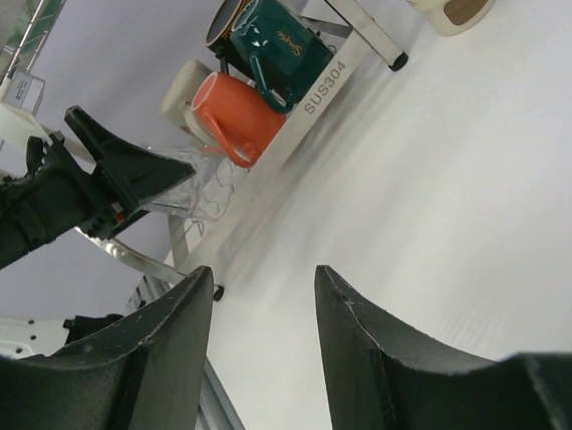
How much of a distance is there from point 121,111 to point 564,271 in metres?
0.71

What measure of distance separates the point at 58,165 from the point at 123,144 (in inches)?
2.22

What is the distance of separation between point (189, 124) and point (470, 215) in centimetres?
38.2

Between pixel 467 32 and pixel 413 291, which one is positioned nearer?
pixel 413 291

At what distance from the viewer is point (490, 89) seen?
1.140ft

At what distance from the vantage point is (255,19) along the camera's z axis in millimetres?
431

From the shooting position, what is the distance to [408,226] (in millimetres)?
351

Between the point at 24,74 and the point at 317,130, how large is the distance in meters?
0.34

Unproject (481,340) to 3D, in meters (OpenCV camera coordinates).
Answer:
(0.130, 0.083, 0.263)

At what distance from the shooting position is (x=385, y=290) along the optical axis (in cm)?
34.0

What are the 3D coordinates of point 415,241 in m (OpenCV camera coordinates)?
(0.111, 0.023, 0.338)

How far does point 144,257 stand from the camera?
1.607 feet

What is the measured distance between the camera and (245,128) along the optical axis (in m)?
0.48

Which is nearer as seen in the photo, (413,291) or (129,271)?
(413,291)

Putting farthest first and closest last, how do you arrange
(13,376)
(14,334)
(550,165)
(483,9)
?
(14,334) > (483,9) > (550,165) > (13,376)

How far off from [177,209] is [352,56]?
0.25 meters

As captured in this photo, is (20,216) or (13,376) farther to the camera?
(20,216)

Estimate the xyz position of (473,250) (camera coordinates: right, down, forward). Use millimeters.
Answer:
(139, 27, 295)

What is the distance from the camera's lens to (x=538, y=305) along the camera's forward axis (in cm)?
24.7

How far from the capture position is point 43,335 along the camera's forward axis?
1.502 ft

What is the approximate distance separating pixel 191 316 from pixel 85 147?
11.23 inches

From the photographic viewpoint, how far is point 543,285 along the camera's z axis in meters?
0.25

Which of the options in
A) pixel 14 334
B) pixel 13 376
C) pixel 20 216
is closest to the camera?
pixel 13 376
